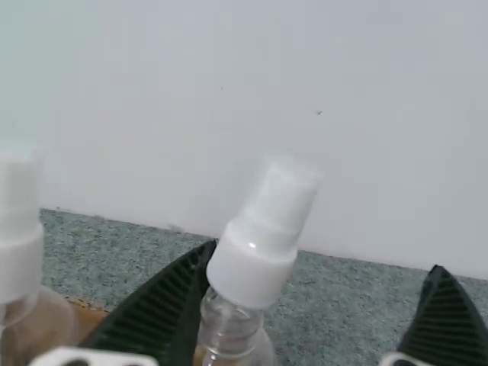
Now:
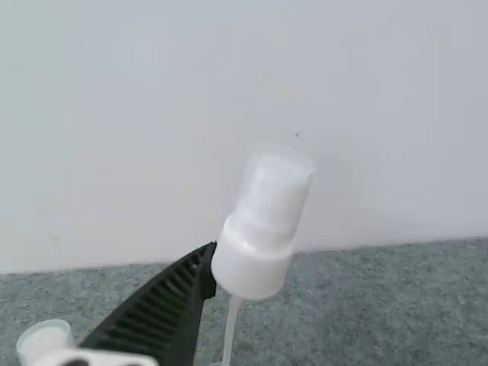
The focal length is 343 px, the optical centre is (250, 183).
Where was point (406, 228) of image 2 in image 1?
[398, 250]
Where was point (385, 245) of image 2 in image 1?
[374, 262]
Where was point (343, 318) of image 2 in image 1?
[325, 319]
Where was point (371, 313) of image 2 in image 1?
[356, 320]
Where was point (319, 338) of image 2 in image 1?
[297, 333]
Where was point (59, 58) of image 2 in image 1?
out of view
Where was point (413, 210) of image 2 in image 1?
[410, 232]
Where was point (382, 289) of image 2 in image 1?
[369, 301]
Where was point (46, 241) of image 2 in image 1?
out of view
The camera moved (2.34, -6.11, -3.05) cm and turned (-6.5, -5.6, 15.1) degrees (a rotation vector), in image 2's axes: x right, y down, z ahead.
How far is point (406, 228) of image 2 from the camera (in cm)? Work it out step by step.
In image 1: (398, 250)
Lens distortion: small
Corrected for the turn = (398, 250) rotated by (6.5, 5.6, -15.1) degrees = (446, 166)
Disparity in y = 166 − 228 = -62 px
Pixels from centre = 166 − 183 = -17 px
Depth = (focal length × move down − pixels from centre × move ahead) / disparity = (343 × (-6.11) − (-17) × (-3.05)) / (-62) = (-2095.73 − 51.85) / (-62) = -2147.58 / (-62) = 34.6 cm
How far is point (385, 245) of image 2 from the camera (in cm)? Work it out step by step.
In image 1: (374, 262)
Lens distortion: small
Corrected for the turn = (374, 262) rotated by (6.5, 5.6, -15.1) degrees = (423, 185)
Disparity in y = 185 − 245 = -60 px
Pixels from centre = 185 − 183 = 2 px
Depth = (focal length × move down − pixels from centre × move ahead) / disparity = (343 × (-6.11) − 2 × (-3.05)) / (-60) = (-2095.73 − (-6.1)) / (-60) = -2089.63 / (-60) = 34.8 cm
